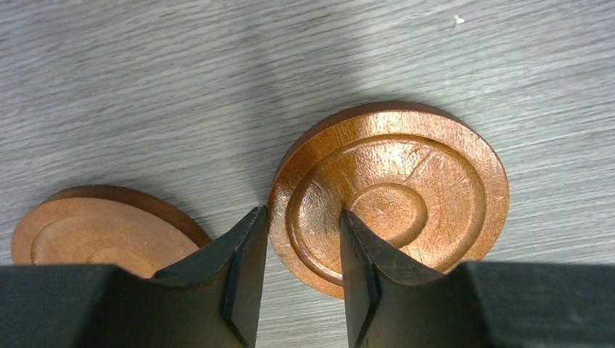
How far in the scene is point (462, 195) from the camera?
0.138 m

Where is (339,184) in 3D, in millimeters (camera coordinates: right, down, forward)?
(14, 4, 137)

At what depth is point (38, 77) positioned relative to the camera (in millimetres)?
126

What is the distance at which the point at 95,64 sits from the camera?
0.404 feet

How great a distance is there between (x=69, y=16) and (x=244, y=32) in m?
0.065

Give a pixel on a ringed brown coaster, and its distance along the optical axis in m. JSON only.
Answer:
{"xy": [407, 195], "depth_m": 0.141}

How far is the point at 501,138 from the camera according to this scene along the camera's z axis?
13.4 centimetres

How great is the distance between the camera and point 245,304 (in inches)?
3.63

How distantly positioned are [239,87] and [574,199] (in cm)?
16.4

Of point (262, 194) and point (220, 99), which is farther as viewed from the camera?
point (262, 194)

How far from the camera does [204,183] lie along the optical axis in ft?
0.492

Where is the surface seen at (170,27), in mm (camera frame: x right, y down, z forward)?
(-51, -56, 116)

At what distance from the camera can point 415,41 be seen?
0.381 ft

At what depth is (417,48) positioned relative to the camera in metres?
0.117

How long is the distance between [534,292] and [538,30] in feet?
0.396

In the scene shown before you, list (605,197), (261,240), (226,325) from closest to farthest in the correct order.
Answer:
(226,325) → (261,240) → (605,197)

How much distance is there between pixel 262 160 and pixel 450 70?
0.282 ft

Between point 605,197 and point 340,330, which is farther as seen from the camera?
point 340,330
